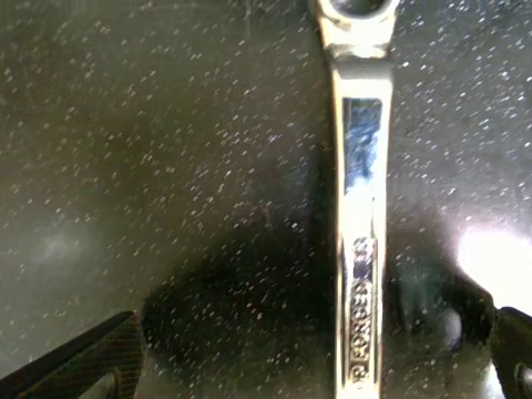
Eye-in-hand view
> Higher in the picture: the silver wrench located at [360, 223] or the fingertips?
the silver wrench located at [360, 223]
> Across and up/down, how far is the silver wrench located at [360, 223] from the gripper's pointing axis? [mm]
13 mm to the right; 27 mm up
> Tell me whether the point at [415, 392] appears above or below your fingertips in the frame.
below
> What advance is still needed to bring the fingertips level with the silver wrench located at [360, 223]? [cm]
1.3 cm
